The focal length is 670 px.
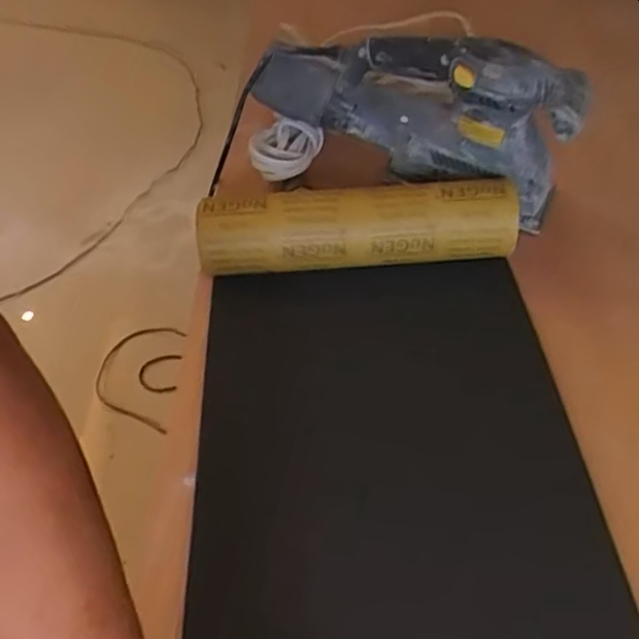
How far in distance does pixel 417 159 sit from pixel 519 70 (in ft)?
0.47

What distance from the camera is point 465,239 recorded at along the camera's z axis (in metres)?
0.63

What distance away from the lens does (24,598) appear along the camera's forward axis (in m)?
0.26

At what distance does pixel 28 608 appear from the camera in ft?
0.85

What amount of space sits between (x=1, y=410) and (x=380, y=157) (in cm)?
55.9

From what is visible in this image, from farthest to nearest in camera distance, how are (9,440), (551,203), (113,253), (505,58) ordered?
1. (113,253)
2. (551,203)
3. (505,58)
4. (9,440)

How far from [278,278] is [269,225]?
8.6cm

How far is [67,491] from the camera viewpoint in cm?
27.6

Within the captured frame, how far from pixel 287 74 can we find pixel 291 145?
3.23 inches

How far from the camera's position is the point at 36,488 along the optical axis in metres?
0.27

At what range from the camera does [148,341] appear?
162.8 cm

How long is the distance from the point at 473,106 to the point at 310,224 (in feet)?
0.61

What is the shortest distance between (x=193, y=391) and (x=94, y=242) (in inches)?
28.13

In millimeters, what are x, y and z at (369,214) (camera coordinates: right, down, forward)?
(48, -100, 634)

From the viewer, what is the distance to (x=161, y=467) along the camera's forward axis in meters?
1.47

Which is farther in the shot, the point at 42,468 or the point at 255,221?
the point at 255,221

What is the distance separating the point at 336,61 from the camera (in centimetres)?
68.7

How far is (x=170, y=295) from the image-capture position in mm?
1696

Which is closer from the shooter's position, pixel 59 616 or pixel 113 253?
pixel 59 616

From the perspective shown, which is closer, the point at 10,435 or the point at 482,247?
the point at 10,435

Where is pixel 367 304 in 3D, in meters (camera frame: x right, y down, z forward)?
(0.050, -0.015, 0.689)

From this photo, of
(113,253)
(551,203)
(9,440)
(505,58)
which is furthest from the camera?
(113,253)

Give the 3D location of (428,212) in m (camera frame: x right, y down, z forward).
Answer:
(0.103, -0.101, 0.629)
